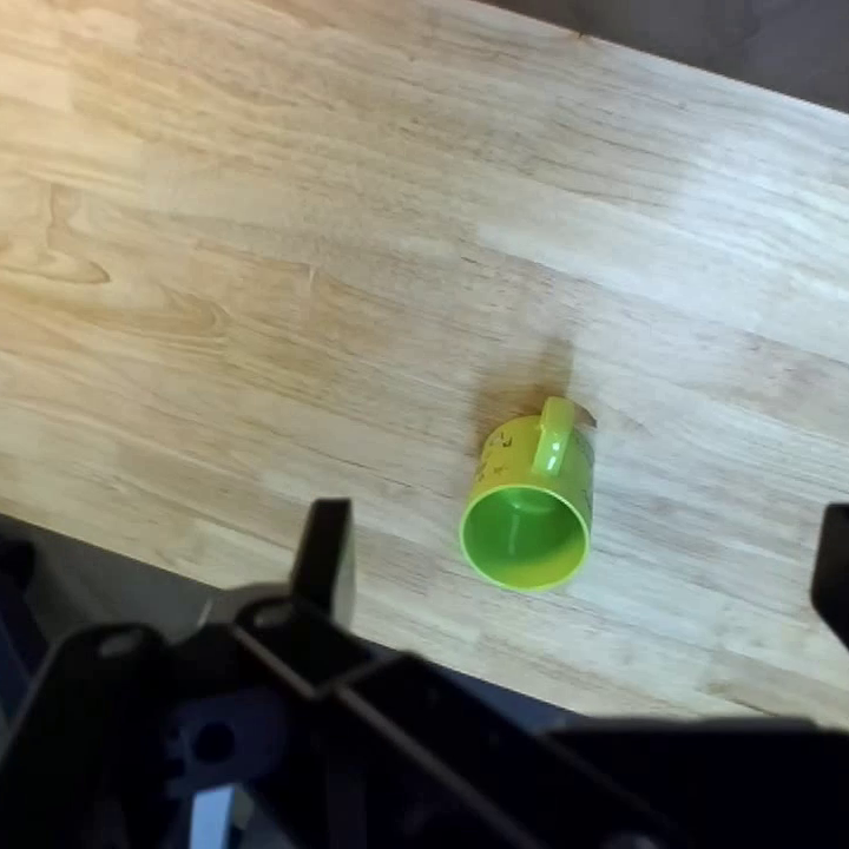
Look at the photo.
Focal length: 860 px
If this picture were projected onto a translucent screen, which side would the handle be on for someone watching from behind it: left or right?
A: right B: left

B

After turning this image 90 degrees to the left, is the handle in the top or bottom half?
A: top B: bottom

A

